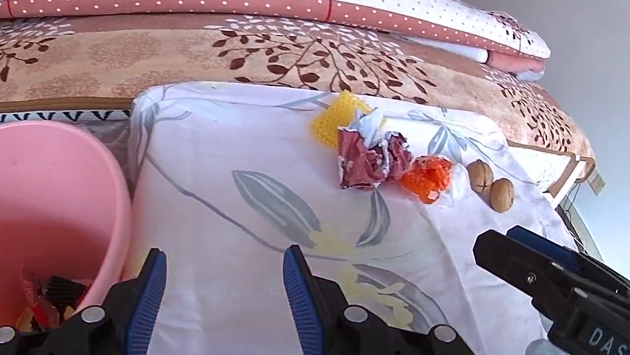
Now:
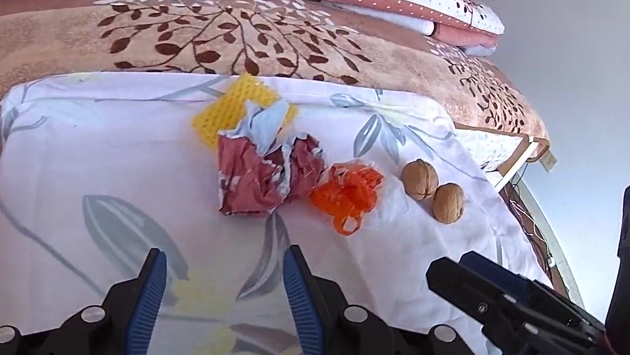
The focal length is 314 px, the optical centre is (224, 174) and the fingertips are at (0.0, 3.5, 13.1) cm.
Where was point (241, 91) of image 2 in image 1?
[344, 103]
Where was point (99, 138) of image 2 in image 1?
[237, 131]
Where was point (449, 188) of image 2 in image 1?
[502, 182]
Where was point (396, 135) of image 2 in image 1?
[459, 144]
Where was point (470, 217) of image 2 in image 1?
[520, 209]
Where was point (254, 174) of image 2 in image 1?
[365, 157]
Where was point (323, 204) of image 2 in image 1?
[411, 185]
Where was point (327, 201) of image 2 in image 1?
[414, 182]
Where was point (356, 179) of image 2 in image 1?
[434, 164]
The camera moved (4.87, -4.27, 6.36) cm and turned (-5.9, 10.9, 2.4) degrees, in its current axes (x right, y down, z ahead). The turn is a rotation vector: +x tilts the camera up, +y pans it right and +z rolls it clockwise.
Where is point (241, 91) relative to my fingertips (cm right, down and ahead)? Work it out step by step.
In image 1: (344, 103)
Lens distortion: too large to triangulate
Depth by eye ≈ 25.6 cm
Right of the camera ≈ 1.5 cm
Down from the camera ≈ -7.0 cm
Offset = (right, down, depth) − fingertips = (1.5, -7.0, 25.6) − (0.0, 3.5, 13.1) = (1.5, -10.5, 12.5) cm
Between the fingers? no
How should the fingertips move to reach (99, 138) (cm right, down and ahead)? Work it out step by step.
In image 1: (237, 131)
Lens distortion: too large to triangulate
Depth by eye ≈ 22.0 cm
Right of the camera ≈ -9.3 cm
Down from the camera ≈ -2.7 cm
Offset = (right, down, depth) − fingertips = (-9.3, -2.7, 22.0) − (0.0, 3.5, 13.1) = (-9.3, -6.2, 8.9) cm
Between the fingers? no
